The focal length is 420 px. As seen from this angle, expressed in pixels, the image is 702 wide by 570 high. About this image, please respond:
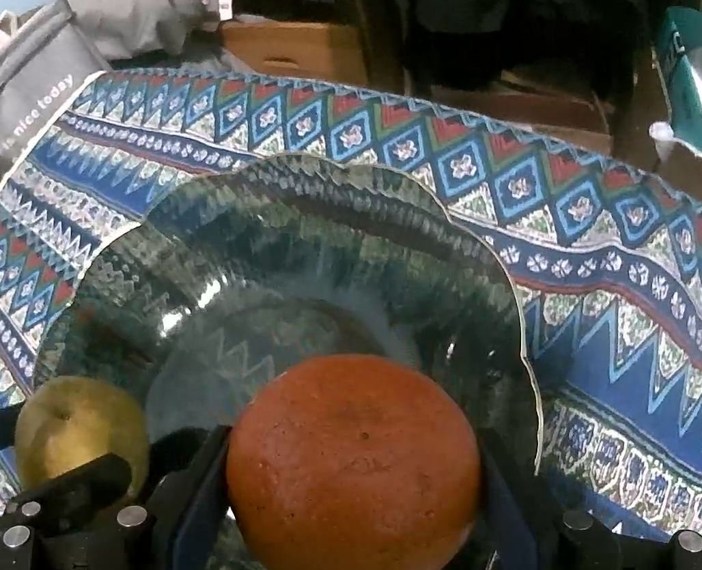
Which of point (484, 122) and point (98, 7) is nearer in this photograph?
point (484, 122)

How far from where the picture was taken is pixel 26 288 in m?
0.28

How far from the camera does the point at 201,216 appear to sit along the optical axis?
23.8 centimetres

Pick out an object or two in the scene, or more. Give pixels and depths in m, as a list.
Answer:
- orange (352, 478): 0.078 m
- pear (82, 433): 0.131 m

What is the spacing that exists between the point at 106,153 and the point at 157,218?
0.17 meters

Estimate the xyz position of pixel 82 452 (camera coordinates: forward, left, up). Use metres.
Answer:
(0.127, 0.103, -0.061)

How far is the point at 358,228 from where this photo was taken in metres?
0.22

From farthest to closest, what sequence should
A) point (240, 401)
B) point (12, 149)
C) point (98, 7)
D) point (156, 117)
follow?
point (98, 7) → point (12, 149) → point (156, 117) → point (240, 401)

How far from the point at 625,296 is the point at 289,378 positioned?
14.1 cm

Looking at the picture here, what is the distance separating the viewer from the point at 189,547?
0.07 m

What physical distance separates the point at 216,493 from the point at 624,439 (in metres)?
0.15

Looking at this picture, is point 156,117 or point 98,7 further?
point 98,7

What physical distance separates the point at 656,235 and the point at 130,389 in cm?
28.2

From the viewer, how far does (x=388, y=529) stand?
0.245ft

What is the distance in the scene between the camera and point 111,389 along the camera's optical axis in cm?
15.3

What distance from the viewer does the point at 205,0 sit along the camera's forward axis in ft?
2.07

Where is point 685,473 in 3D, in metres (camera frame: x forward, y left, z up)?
(0.128, -0.149, -0.078)

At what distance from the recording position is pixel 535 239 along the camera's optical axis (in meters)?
0.20
